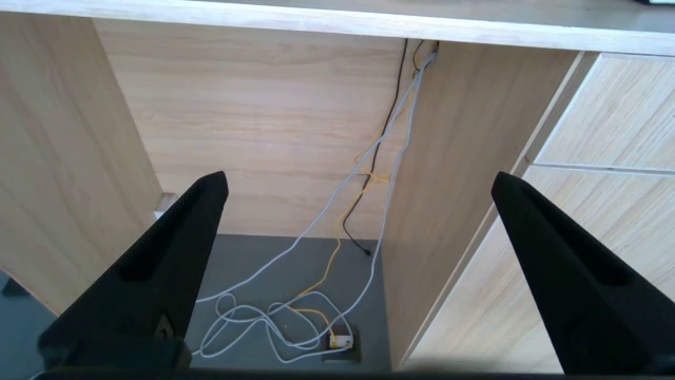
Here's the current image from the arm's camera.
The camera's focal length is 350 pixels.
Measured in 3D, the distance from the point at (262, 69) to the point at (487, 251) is 64.6 centimeters.
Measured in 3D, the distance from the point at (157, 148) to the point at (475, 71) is 87.0 centimeters.
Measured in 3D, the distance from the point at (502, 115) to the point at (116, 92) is 88.0 centimeters.
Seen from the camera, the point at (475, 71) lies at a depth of 56.4 centimeters.
